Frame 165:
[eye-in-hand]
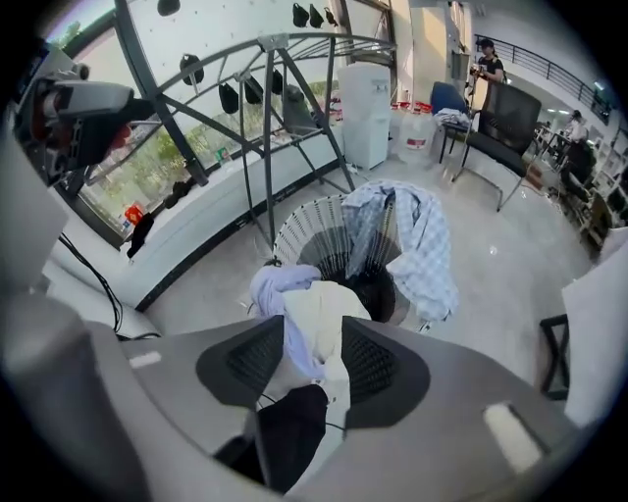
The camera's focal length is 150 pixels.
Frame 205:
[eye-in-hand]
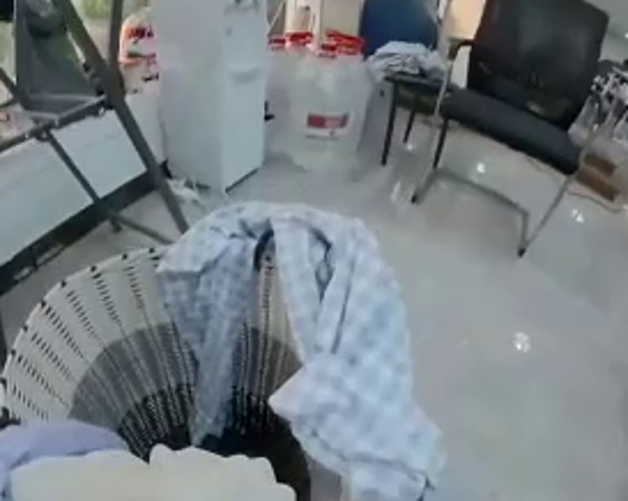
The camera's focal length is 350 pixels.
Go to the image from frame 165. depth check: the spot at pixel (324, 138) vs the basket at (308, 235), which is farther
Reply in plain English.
Probably the spot at pixel (324, 138).
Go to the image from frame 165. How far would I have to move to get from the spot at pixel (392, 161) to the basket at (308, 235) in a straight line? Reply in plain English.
About 1.320 meters, straight-line.
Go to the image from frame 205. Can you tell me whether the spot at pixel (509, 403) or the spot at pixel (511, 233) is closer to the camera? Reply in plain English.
The spot at pixel (509, 403) is closer to the camera.
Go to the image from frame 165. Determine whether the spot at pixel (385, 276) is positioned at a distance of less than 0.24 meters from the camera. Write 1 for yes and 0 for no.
0
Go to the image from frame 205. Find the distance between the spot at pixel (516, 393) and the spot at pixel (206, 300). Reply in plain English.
Somewhere around 0.867 meters.
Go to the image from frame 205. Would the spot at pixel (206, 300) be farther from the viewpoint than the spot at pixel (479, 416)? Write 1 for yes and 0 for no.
0
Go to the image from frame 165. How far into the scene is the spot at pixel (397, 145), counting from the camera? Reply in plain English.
The camera is 1.180 meters from the spot at pixel (397, 145).
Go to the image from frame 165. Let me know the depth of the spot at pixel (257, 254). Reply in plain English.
About 0.903 meters.
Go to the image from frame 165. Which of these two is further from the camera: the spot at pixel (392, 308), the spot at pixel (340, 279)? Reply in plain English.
The spot at pixel (340, 279) is more distant.
